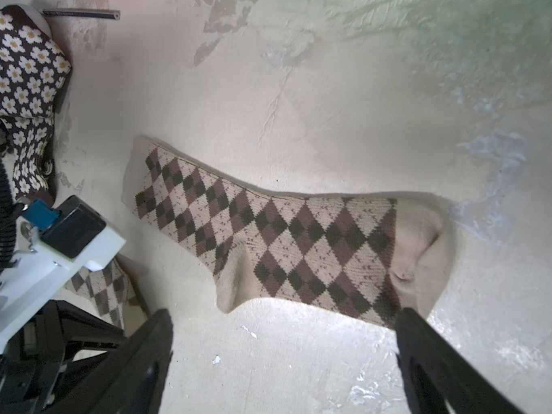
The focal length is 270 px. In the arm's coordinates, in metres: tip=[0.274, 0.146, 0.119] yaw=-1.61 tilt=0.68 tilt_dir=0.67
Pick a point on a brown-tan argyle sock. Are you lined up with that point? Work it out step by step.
Brown-tan argyle sock: pixel (354, 255)
Going straight down, the gripper lands at: (355, 258)
Offset right in the image ≈ -0.001 m
Offset up in the image ≈ 0.002 m
Image right, in the arm's axes = (cos(yaw), sin(yaw)) = (cos(-1.61), sin(-1.61)) = (-0.039, -0.999)
Image up, in the arm's axes = (-sin(yaw), cos(yaw)) = (0.999, -0.039)
Move = offset right * image right + offset up * image up = -0.001 * (-0.039, -0.999) + 0.002 * (0.999, -0.039) = (0.002, 0.001) m
Goal = tip + move = (0.274, 0.146) + (0.002, 0.001) = (0.276, 0.147) m
Length of the move = sqrt(0.002^2 + 0.001^2) = 0.002 m
Lined up (within 0.02 m)? 0.002 < 0.02, so yes
